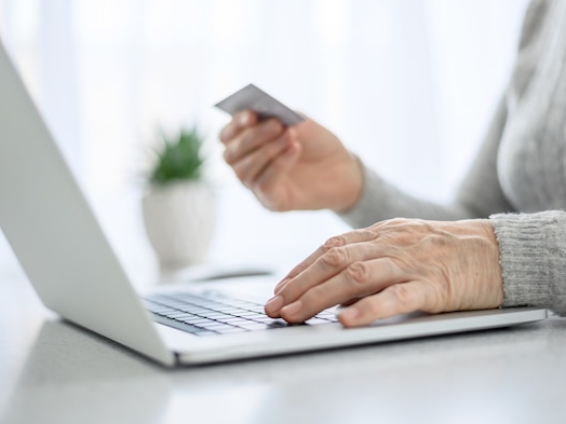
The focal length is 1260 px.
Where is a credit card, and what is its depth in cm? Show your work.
Pixel: (259, 105)
Endpoints: (220, 100), (304, 118)
Span in pixels = sqrt((304 - 220)^2 + (118 - 100)^2) = 86 px
Physical span: about 7.2 cm
Distance = focal length * physical span / span in pixels = 1260 * 7.2 / 86 = 105.5 cm
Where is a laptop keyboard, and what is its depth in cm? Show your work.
Pixel: (216, 313)
Endpoints: (145, 304), (335, 322)
Span in pixels = sqrt((335 - 145)^2 + (322 - 304)^2) = 191 px
Physical span: about 13.7 cm
Distance = focal length * physical span / span in pixels = 1260 * 13.7 / 191 = 90.4 cm
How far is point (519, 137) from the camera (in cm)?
126.3
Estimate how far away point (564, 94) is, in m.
1.215
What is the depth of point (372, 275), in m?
0.838
